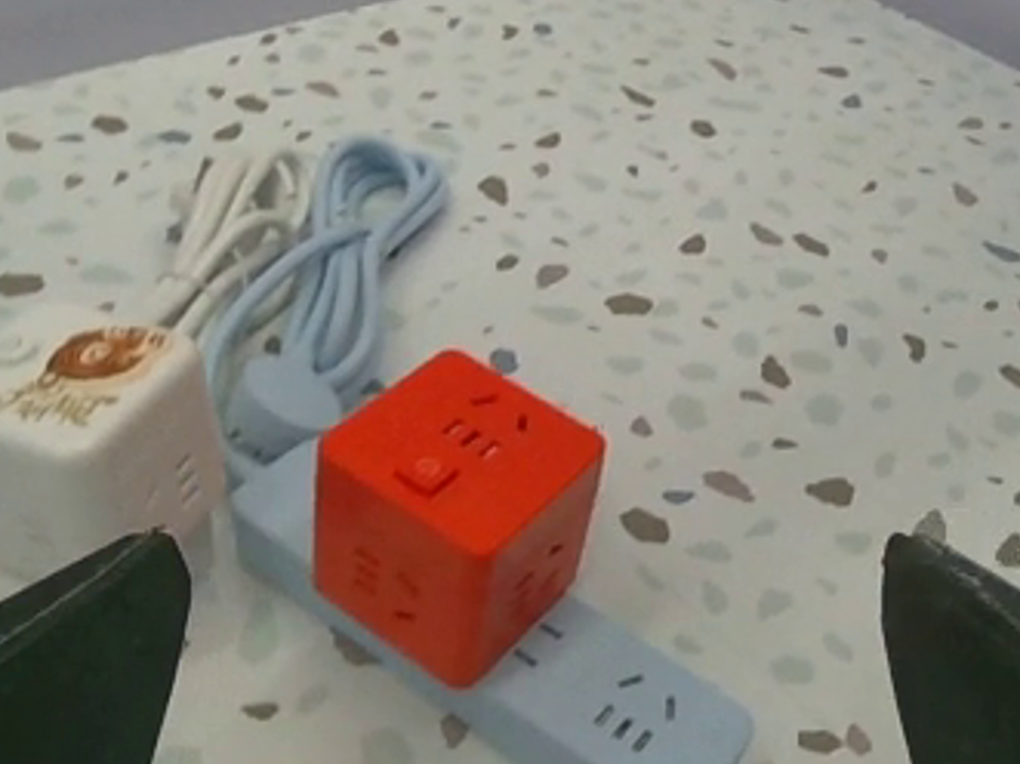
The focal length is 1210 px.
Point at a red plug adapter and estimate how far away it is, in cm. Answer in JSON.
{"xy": [457, 482], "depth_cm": 31.3}
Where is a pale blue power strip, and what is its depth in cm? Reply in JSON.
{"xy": [633, 737], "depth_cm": 33.1}
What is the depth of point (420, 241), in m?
0.543
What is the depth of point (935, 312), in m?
0.561
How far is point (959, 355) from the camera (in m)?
0.537
